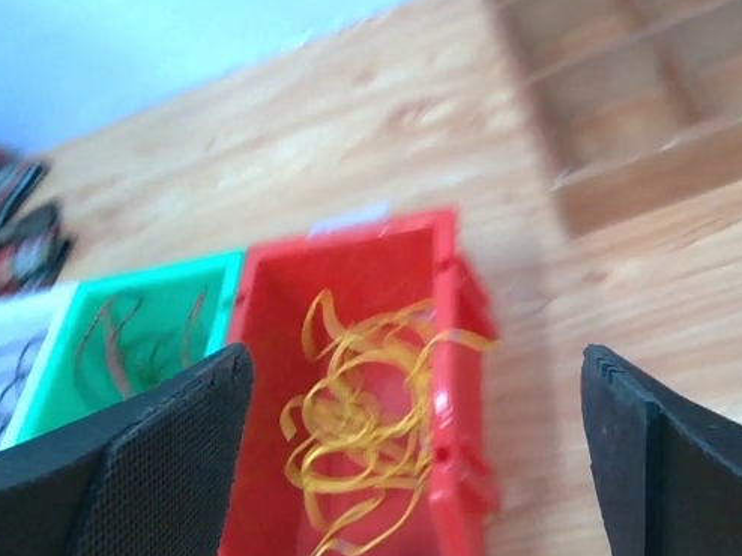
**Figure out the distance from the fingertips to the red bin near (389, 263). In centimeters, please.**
19.0 centimeters

